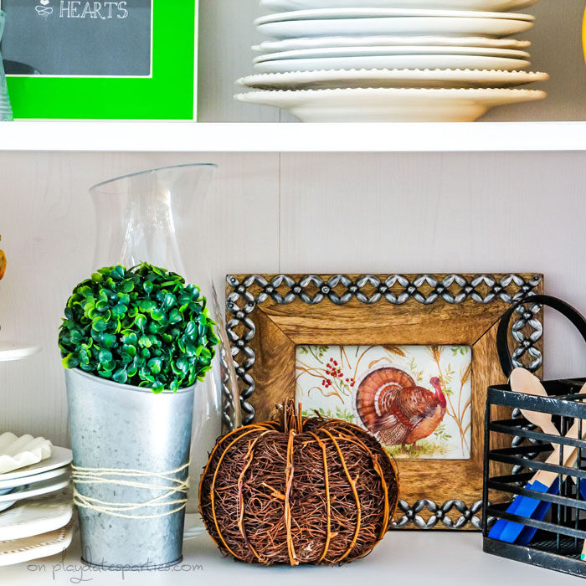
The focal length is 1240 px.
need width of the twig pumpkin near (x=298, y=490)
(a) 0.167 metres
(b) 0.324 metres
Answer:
a
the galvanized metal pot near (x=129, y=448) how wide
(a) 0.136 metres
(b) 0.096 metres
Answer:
b
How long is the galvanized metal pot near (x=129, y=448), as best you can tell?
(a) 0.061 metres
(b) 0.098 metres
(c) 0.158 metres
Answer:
c
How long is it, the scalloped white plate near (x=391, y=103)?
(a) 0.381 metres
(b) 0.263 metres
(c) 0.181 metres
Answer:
b
